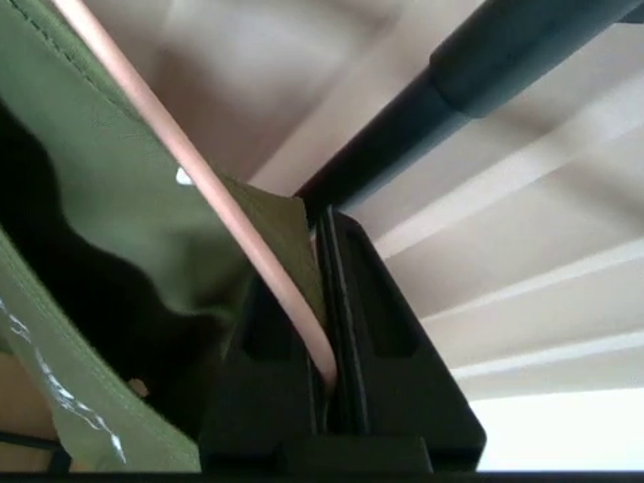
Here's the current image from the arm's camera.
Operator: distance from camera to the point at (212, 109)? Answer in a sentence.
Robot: The point at (212, 109) sits about 401 millimetres away.
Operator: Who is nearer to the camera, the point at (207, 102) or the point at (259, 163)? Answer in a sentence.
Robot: The point at (207, 102) is the nearer one.
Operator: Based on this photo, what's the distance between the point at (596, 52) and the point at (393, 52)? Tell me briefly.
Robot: About 134 millimetres apart.
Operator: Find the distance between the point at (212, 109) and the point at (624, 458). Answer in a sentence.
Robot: It's about 845 millimetres.
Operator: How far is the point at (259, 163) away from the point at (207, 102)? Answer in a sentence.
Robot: The distance is about 85 millimetres.
